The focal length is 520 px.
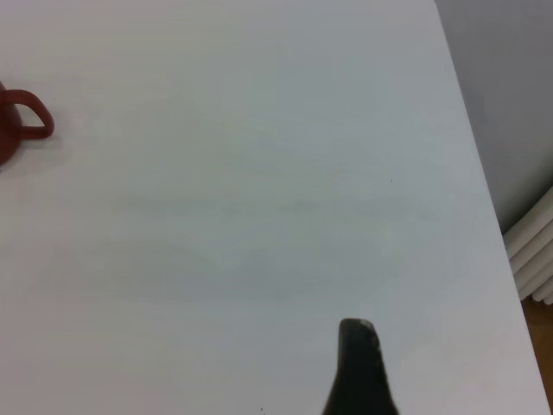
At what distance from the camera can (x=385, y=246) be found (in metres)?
0.534

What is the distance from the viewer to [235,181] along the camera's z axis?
0.558m

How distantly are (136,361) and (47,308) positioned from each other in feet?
0.313

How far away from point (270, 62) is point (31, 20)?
296 mm

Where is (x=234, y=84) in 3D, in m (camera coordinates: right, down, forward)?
(-0.044, -0.153, 0.629)

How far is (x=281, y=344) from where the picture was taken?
47.2 cm

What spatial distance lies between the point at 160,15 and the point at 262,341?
44.2 centimetres

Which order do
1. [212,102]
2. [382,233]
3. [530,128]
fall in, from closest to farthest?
1. [382,233]
2. [212,102]
3. [530,128]

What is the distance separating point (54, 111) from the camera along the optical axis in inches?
22.91

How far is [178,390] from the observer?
444 mm

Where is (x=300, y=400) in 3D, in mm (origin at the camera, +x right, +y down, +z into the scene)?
(24, 160, 449)

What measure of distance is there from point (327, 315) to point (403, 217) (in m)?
0.140

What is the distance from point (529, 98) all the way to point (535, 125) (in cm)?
9.8

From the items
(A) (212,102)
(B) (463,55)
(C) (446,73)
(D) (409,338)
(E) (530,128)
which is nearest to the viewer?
(D) (409,338)

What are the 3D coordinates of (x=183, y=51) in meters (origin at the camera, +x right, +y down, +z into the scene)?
(-0.108, -0.197, 0.649)

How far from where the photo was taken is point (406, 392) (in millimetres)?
460

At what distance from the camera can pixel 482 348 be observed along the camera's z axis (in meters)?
0.488

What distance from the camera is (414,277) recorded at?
0.519 m

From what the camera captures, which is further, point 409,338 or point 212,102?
point 212,102

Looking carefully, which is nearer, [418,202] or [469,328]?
[469,328]

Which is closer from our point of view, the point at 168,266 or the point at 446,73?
the point at 168,266

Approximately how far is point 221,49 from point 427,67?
10.31 inches

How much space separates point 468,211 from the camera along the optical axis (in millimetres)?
565
